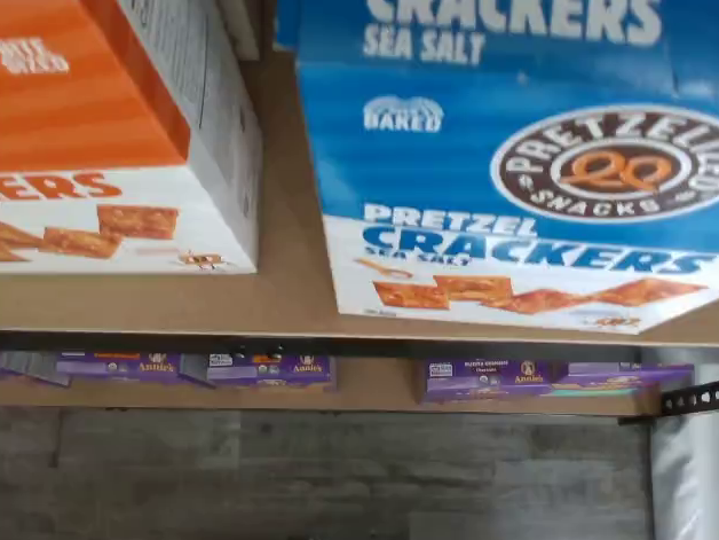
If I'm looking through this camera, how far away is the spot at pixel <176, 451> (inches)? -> 40.4 in
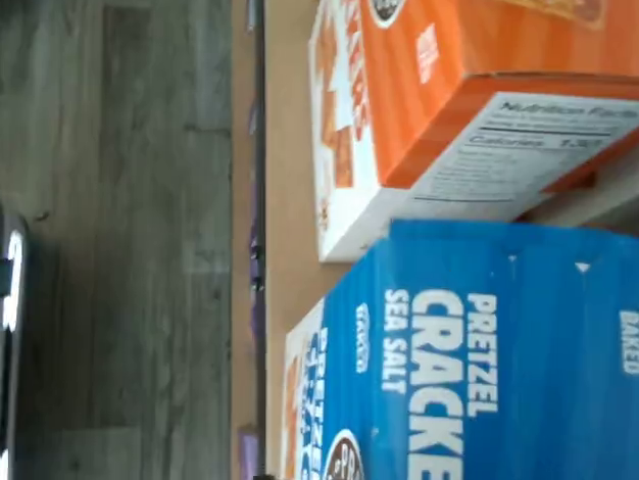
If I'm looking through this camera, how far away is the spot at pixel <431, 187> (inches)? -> 8.8 in
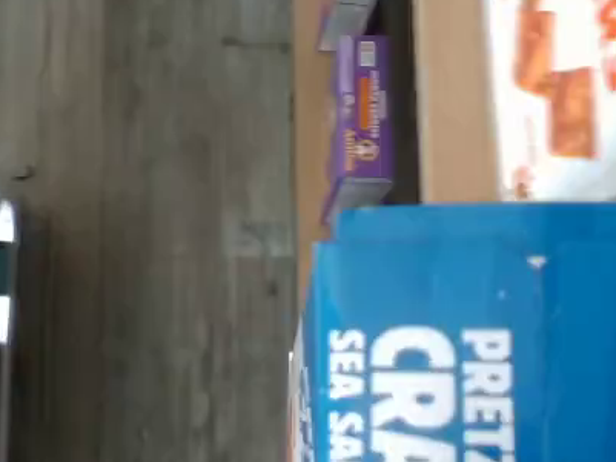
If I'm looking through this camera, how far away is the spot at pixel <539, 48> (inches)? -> 11.9 in
